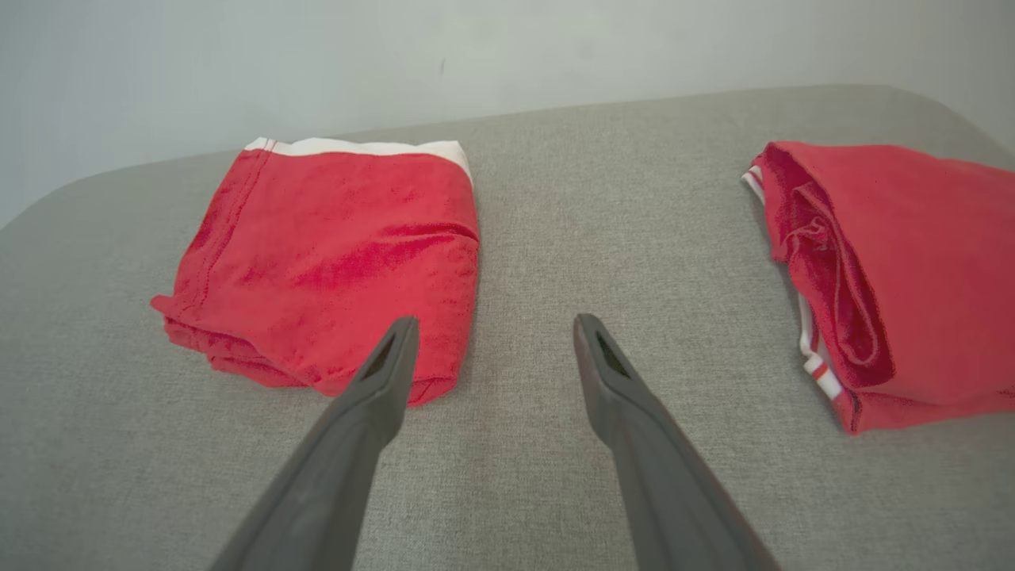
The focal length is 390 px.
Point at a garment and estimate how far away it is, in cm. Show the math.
Pixel: (333, 254)
Opposite edges: (190, 243), (476, 279)
Apparent size = √((476 - 190)² + (279 - 243)²) = 288 px
Real size ≈ 16.1 cm
Depth = focal length · real size / apparent size = 390 · 16.1 / 288 = 21.8 cm
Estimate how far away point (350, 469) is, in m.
0.068
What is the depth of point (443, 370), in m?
0.175
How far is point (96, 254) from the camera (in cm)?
32.4
